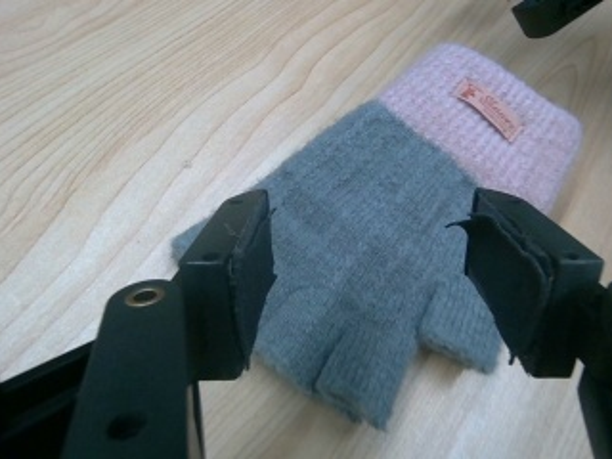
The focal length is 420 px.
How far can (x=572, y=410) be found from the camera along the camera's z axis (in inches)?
5.73

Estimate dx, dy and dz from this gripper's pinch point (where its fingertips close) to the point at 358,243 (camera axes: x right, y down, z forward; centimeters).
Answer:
(0.1, 0.4, 5.2)

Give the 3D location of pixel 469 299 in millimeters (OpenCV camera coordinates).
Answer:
(63, 27, 155)

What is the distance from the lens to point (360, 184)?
17.3cm

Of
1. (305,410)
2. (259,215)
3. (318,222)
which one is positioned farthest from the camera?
(318,222)

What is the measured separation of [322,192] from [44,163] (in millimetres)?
119

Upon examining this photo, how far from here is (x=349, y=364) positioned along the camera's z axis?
14.2cm

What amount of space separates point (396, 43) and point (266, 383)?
7.85 inches

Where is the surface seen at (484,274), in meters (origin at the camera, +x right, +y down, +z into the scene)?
(0.043, 0.011, 0.097)

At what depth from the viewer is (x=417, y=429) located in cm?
14.1

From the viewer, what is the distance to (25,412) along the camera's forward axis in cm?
6.9

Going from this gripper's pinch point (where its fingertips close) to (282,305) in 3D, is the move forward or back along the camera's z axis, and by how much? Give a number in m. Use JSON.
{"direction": "forward", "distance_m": 0.042}

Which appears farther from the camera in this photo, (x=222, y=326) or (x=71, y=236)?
(x=71, y=236)

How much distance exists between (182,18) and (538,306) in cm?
23.7

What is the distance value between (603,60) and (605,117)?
0.177 feet

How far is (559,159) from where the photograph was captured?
177 mm

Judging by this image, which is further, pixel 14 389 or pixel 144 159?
pixel 144 159

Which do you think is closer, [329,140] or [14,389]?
[14,389]

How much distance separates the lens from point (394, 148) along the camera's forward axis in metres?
0.181

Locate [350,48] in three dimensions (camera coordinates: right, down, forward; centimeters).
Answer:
(2.6, -10.3, 23.4)

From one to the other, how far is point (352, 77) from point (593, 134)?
0.448 feet

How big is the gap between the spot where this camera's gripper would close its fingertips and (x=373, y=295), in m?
0.050

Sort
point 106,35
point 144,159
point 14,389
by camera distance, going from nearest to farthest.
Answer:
point 14,389, point 144,159, point 106,35

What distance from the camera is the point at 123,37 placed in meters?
0.226

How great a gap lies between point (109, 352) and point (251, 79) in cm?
18.0

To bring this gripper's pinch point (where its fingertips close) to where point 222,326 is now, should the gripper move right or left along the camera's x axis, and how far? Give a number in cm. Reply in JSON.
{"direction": "left", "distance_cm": 3.6}

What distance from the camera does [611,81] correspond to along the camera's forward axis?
0.238 m
